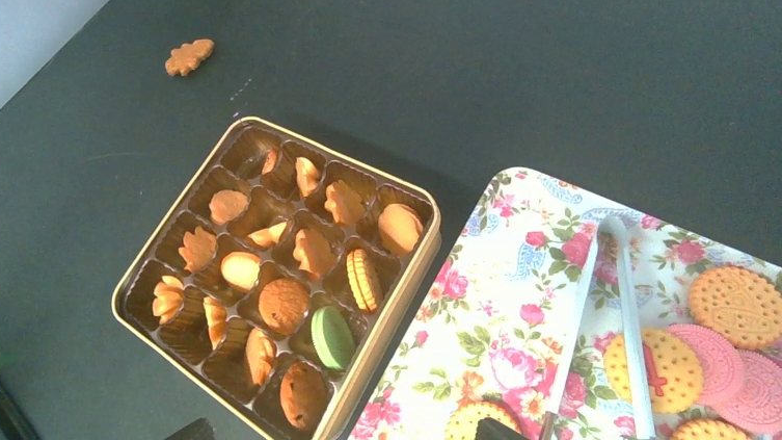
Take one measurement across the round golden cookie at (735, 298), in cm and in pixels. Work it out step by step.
Actual span ~ 4.7 cm
Edge pixels: (735, 267), (735, 345)
Span in pixels = 345 - 267 = 78 px
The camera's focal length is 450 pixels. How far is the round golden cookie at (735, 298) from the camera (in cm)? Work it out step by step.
Depth = focal length * actual span / span in pixels = 450 * 4.7 / 78 = 27.1 cm
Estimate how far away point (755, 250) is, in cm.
29.0
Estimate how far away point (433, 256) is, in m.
0.326
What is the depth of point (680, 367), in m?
0.256
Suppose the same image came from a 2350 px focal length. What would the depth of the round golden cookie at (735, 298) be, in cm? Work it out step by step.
Depth = focal length * actual span / span in pixels = 2350 * 4.7 / 78 = 141.6 cm
